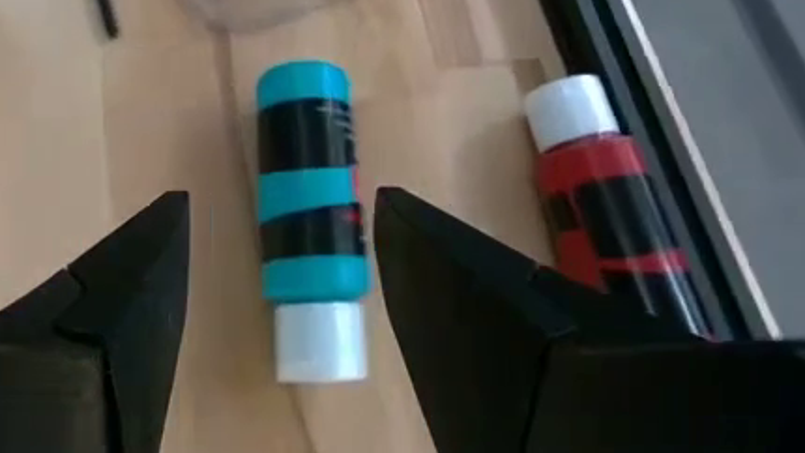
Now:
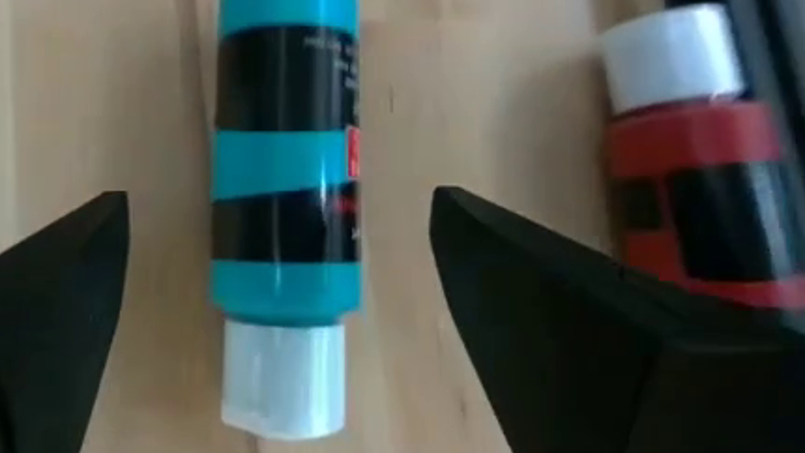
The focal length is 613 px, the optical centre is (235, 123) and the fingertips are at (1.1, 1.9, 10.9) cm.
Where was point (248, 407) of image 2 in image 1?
[297, 360]
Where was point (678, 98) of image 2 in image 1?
[577, 136]
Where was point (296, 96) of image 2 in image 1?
[314, 145]
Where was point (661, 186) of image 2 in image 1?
[572, 196]
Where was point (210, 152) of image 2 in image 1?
[254, 193]
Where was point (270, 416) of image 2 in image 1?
[313, 365]
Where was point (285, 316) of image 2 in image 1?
[316, 295]
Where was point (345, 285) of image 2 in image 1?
[356, 271]
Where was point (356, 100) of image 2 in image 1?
[355, 149]
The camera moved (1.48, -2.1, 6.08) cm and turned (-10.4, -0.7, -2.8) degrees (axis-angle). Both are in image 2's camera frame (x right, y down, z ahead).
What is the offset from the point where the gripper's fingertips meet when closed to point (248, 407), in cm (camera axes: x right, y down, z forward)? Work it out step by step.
In image 1: (297, 360)
Lens distortion: small
Corrected for the turn = (297, 360) rotated by (10.4, 0.7, 2.8) degrees = (293, 242)
Disparity in y = 242 − 407 = -165 px
Pixels from centre = 242 − 123 = 119 px
Depth = (focal length × move down − pixels from centre × move ahead) / disparity = (613 × (-2.1) − 119 × 6.08) / (-165) = (-1287.3 − 723.52) / (-165) = -2010.82 / (-165) = 12.2 cm
Right of the camera = (x − centre x) × depth / focal length = (248 − 235) × 12.2 / 613 = 0.3 cm
Down from the camera = (y − centre y) × depth / focal length = (407 − 123) × 12.2 / 613 = 5.7 cm
From the fingertips = (right, down, depth) − fingertips = (0.3, 5.7, 12.2) − (1.1, 1.9, 10.9) = (-0.8, 3.8, 1.3) cm
Would the fingertips close on that exact spot? no
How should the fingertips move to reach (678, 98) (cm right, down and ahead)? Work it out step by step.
In image 1: (577, 136)
Lens distortion: small
Corrected for the turn = (577, 136) rotated by (10.4, 0.7, 2.8) degrees = (592, 41)
Disparity in x = 592 − 678 = -86 px
Pixels from centre = 592 − 235 = 357 px
Depth = (focal length × move right − pixels from centre × move ahead) / disparity = (613 × 1.48 − 357 × 6.08) / (-86) = (907.24 − 2170.56) / (-86) = -1263.32 / (-86) = 14.7 cm
Right of the camera ≈ 10.8 cm
Down from the camera ≈ -0.6 cm
From the fingertips = (right, down, depth) − fingertips = (10.8, -0.6, 14.7) − (1.1, 1.9, 10.9) = (9.7, -2.5, 3.8) cm
Would the fingertips close on that exact spot? no
